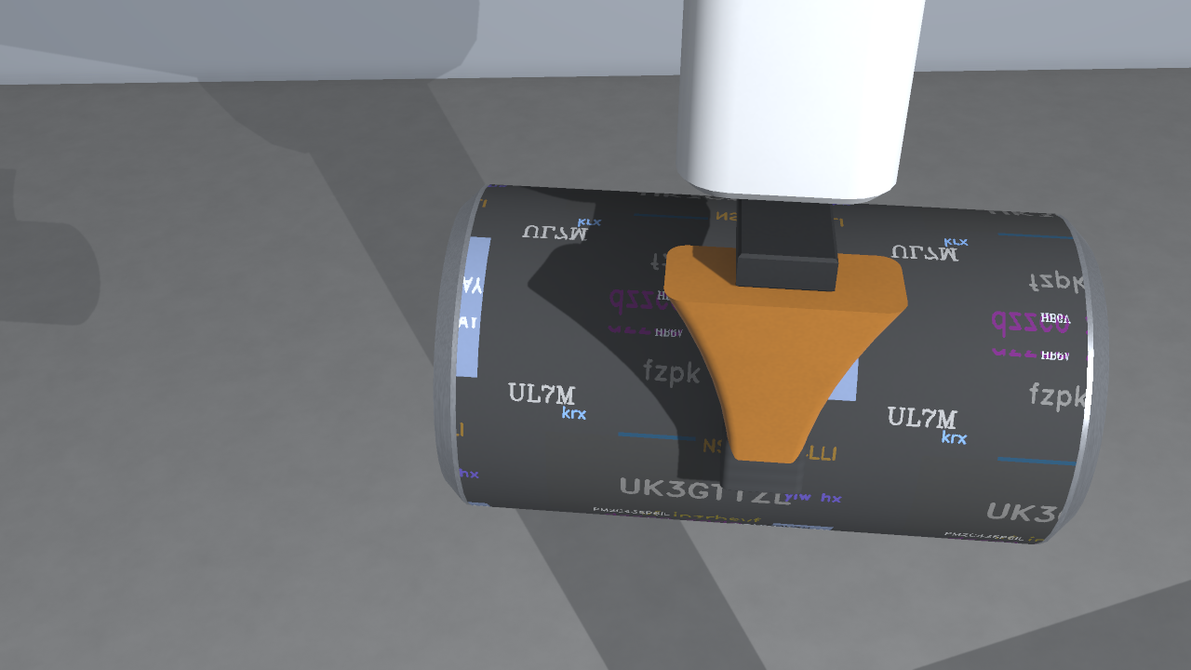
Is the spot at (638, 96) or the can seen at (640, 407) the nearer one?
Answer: the can seen at (640, 407)
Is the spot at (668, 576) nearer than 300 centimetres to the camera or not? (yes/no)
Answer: yes
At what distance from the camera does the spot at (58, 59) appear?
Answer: around 324.5 centimetres
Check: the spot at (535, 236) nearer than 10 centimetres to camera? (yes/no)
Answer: no
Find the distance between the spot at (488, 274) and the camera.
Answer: around 24.2 centimetres
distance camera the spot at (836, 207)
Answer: around 25.6 centimetres
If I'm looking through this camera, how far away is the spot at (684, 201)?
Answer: around 25.6 centimetres
